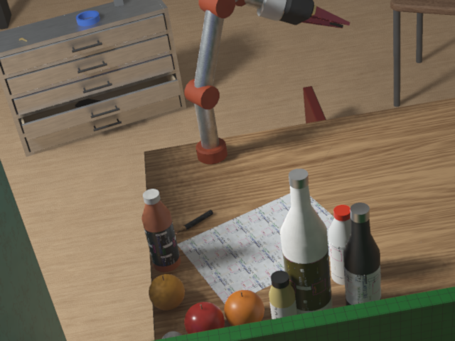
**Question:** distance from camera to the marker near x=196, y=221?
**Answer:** 1.60m

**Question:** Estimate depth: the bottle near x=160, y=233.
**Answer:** 1.44m

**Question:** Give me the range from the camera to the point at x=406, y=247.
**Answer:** 1.47m

